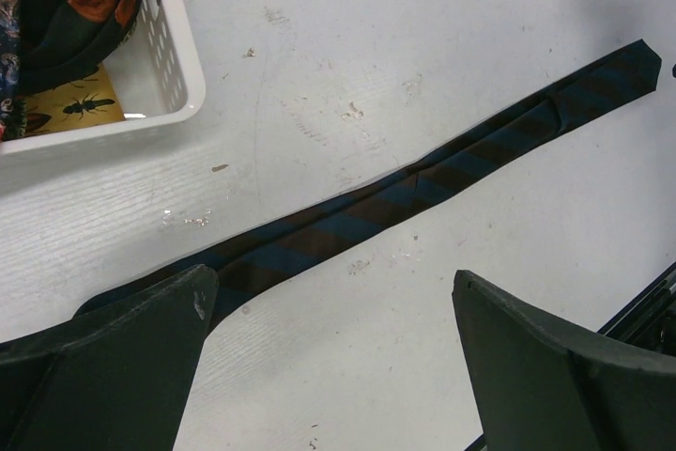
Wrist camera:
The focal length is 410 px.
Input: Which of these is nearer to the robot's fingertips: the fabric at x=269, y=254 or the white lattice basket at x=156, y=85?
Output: the fabric
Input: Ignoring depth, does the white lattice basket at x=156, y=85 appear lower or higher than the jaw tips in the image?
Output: higher
